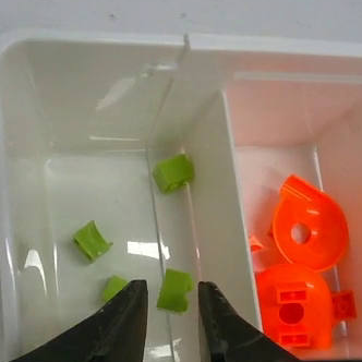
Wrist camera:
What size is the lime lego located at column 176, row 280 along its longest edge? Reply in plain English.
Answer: From one end to the other, the lime lego located at column 176, row 280 is roughly 0.9 inches.
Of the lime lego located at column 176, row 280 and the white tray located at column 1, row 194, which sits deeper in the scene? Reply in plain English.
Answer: Out of the lime lego located at column 176, row 280 and the white tray located at column 1, row 194, the one further from the camera is the lime lego.
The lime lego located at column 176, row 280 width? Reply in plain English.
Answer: To fit around the lime lego located at column 176, row 280, the fingers should spread 0.6 inches.
